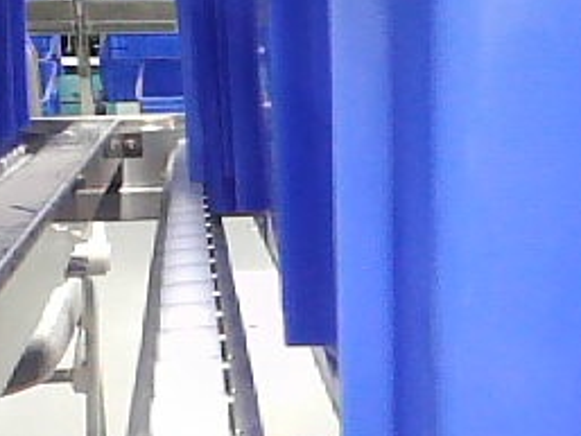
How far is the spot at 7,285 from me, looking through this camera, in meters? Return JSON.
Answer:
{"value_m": 0.438}
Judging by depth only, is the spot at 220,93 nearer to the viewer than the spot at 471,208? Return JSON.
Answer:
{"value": false}
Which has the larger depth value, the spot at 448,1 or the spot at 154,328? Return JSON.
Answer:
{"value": "spot at 154,328"}
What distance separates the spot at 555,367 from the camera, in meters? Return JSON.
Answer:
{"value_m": 0.179}
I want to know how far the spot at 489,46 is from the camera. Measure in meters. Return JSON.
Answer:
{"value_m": 0.167}
